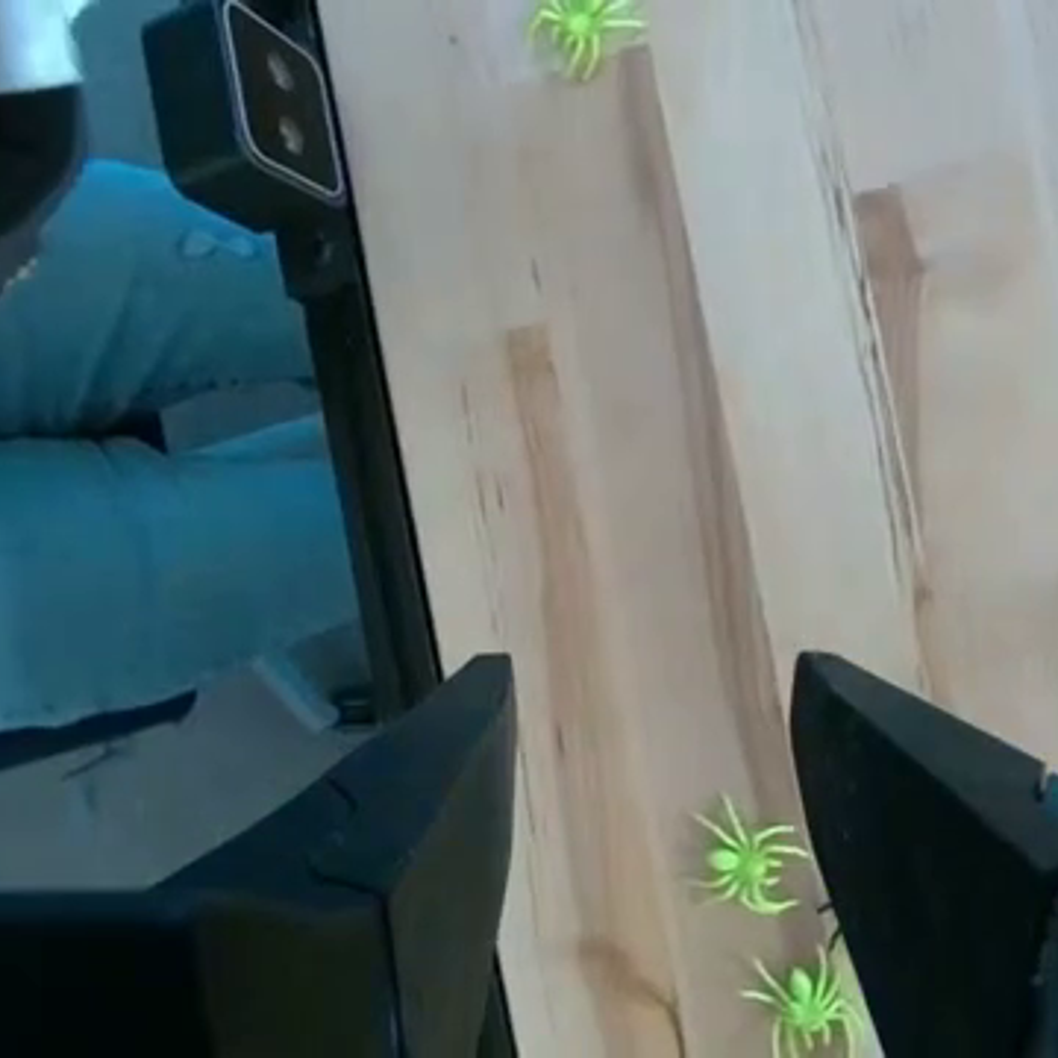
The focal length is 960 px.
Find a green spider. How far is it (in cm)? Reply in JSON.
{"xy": [750, 853], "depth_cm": 26.2}
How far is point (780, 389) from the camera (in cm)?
25.8
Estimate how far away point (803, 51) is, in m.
0.254
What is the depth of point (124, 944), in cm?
3.5
